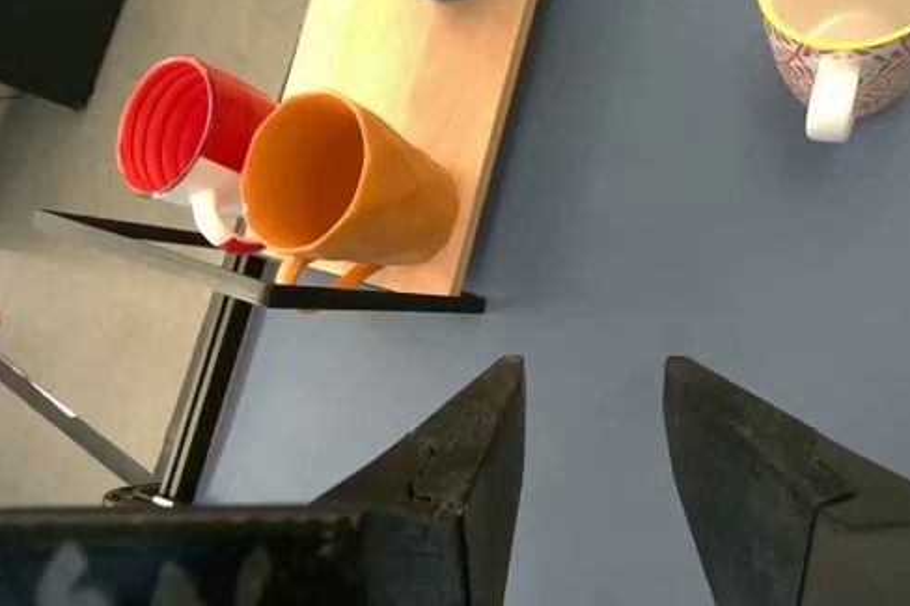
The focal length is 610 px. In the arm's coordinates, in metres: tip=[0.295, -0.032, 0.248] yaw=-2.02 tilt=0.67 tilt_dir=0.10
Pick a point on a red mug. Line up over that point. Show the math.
Red mug: at (178, 122)
Spot straight below the gripper: (732, 398)
Offset right in the image: about -0.308 m
Offset up in the image: about 0.170 m
Image right, in the arm's axes = (cos(yaw), sin(yaw)) = (cos(-2.02), sin(-2.02)) = (-0.434, -0.901)
Image up, in the arm's axes = (-sin(yaw), cos(yaw)) = (0.901, -0.434)
Move = offset right * image right + offset up * image up = -0.308 * (-0.434, -0.901) + 0.170 * (0.901, -0.434) = (0.287, 0.204) m
New position = tip + move = (0.295, -0.032) + (0.287, 0.204) = (0.582, 0.172) m
Length of the move = sqrt(0.287^2 + 0.204^2) = 0.352 m
Lined up to begin with (within 0.02 m)? 0.352 >= 0.02, so no
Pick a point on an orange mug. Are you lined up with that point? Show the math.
Orange mug: at (340, 187)
Spot straight below the gripper: (732, 398)
Offset right in the image: about -0.208 m
Offset up in the image: about 0.124 m
Image right, in the arm's axes = (cos(yaw), sin(yaw)) = (cos(-2.02), sin(-2.02)) = (-0.434, -0.901)
Image up, in the arm's axes = (-sin(yaw), cos(yaw)) = (0.901, -0.434)
Move = offset right * image right + offset up * image up = -0.208 * (-0.434, -0.901) + 0.124 * (0.901, -0.434) = (0.202, 0.134) m
New position = tip + move = (0.295, -0.032) + (0.202, 0.134) = (0.497, 0.102) m
Length of the move = sqrt(0.202^2 + 0.134^2) = 0.242 m
Lined up (within 0.02 m)? 0.242 >= 0.02, so no
